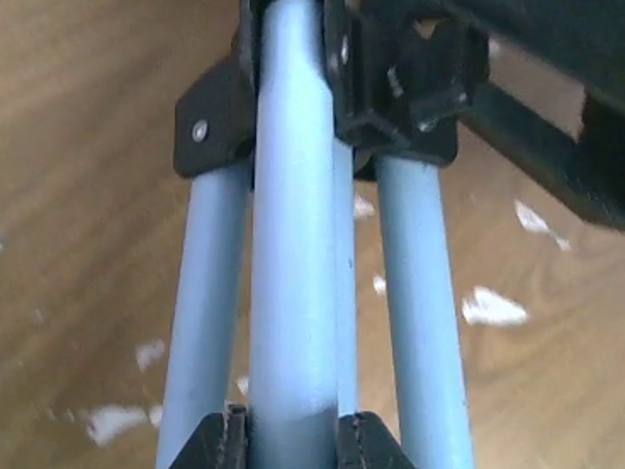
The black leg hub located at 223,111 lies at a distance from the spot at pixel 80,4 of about 10.2 cm.
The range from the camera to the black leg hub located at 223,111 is 11.5 cm.
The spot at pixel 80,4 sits 19.0 cm from the camera.
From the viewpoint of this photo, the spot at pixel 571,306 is 21.6 cm away.
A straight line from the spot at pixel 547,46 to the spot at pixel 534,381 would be 13.9 cm long.
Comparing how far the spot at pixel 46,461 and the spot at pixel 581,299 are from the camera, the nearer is the spot at pixel 46,461.
